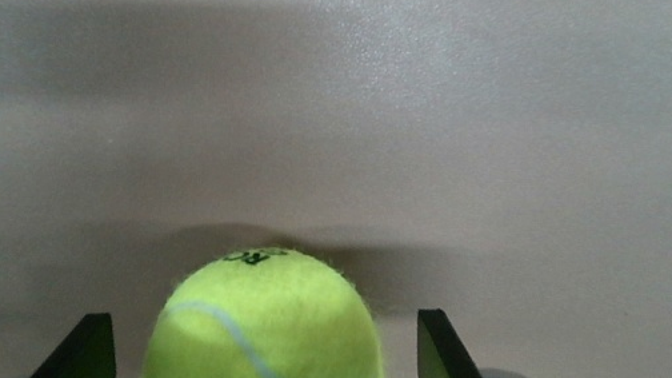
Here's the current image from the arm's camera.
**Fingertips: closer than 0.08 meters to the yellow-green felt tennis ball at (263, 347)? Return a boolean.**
True

